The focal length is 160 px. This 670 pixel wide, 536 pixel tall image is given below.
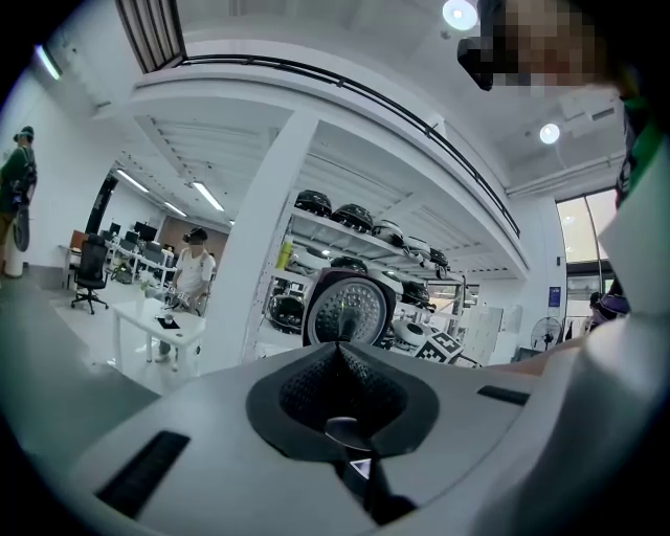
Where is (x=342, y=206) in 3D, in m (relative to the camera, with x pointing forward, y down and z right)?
(1.164, -0.470, 0.063)

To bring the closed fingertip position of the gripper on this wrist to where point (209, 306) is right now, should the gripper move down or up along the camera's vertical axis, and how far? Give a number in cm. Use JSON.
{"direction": "down", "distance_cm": 15.7}

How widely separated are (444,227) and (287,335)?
2948 millimetres

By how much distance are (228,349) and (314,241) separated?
1233 millimetres

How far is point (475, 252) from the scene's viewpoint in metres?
2.615

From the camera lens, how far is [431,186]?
1404 mm

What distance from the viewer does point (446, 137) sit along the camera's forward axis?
7.187 feet

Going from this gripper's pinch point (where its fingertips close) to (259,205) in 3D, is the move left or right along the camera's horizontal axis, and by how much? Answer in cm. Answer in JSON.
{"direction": "left", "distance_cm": 44.8}

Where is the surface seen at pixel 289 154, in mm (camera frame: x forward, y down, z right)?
(899, -756, -299)

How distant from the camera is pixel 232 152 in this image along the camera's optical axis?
177.7 cm

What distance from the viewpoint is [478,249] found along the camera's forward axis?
2.536 meters

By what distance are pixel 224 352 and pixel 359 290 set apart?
35.35 inches

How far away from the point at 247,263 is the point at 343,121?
1.335 metres

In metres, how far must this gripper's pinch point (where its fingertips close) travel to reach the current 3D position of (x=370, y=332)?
0.374

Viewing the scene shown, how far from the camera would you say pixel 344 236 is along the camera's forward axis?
1236 millimetres

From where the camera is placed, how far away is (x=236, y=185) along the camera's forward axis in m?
2.709

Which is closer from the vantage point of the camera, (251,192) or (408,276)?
(251,192)

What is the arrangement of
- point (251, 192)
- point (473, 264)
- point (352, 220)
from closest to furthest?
point (251, 192) → point (352, 220) → point (473, 264)

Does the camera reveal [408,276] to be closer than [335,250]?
No

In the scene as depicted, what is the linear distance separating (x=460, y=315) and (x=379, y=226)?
1388mm

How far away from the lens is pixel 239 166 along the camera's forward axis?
2.109 metres

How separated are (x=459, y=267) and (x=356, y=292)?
5321 mm

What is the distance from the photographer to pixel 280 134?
34.67 inches

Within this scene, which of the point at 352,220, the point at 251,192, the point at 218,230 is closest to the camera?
the point at 251,192

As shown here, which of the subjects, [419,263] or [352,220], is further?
[419,263]

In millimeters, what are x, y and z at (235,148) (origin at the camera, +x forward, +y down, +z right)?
(1692, -1689, -1397)

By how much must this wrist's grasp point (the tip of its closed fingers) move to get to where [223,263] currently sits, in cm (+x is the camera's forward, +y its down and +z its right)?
(65.8, -8.0, -61.8)
